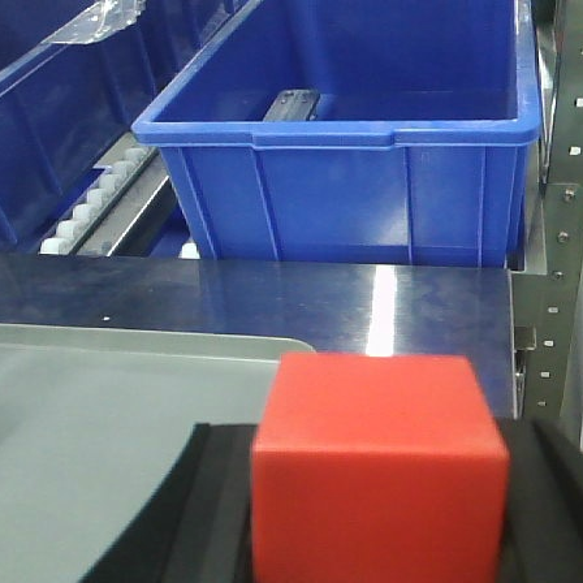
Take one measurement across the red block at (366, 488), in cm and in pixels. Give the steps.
True size: about 3.3 cm
Opposite edges: (253, 488), (505, 488)
Apparent size = 505 - 253 = 252 px
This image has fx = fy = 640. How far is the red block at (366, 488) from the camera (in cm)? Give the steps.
Depth = focal length * true size / apparent size = 640 * 3.3 / 252 = 8.4 cm
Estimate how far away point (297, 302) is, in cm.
56.5
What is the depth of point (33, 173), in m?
0.75
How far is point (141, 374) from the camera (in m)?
0.48
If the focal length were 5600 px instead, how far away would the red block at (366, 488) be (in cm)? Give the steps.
Depth = focal length * true size / apparent size = 5600 * 3.3 / 252 = 73.3 cm
